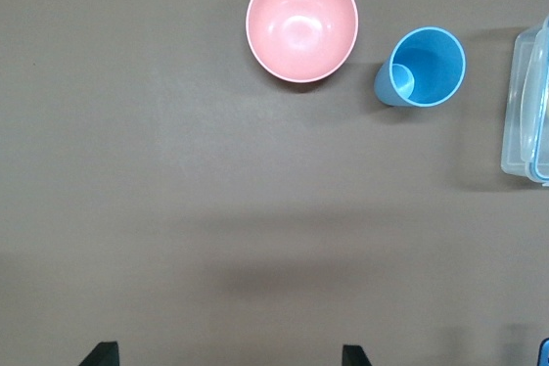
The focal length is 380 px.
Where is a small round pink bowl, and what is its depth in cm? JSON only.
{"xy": [300, 20], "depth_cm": 48.5}
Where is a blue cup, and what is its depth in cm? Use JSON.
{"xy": [423, 73], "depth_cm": 48.0}
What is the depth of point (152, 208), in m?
0.54
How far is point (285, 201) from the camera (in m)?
0.54
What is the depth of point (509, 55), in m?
0.50
